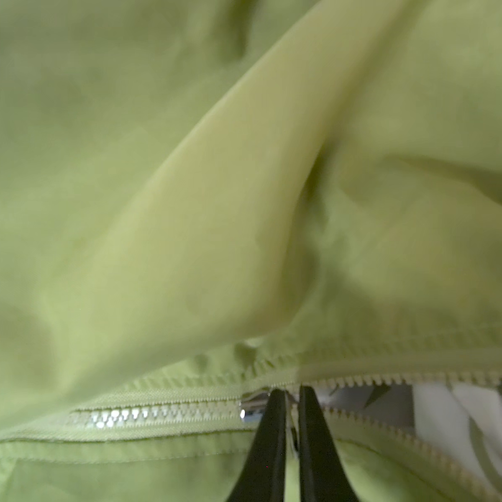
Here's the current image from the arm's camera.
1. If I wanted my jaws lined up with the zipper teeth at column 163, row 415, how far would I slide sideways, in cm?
Left 4.7 centimeters.
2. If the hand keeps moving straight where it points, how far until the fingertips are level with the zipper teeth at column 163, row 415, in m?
0.005 meters.
